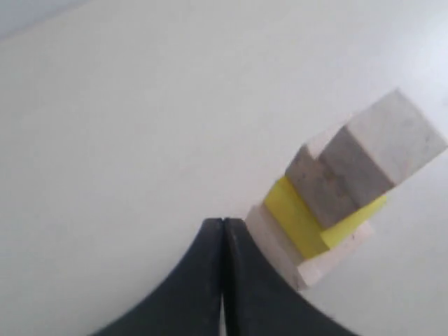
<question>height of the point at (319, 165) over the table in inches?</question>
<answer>It's 7.3 inches up.</answer>
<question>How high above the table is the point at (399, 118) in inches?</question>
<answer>Its height is 9.0 inches.</answer>
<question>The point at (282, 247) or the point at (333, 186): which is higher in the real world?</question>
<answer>It's the point at (333, 186).</answer>
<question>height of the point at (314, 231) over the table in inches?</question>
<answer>It's 5.3 inches up.</answer>
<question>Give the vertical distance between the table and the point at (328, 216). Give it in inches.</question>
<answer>Its height is 6.3 inches.</answer>
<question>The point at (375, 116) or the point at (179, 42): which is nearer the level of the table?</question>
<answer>The point at (179, 42) is lower.</answer>
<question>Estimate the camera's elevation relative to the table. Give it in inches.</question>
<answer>The camera is at 14.9 inches.</answer>
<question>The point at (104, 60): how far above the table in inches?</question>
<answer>It's 0.0 inches up.</answer>
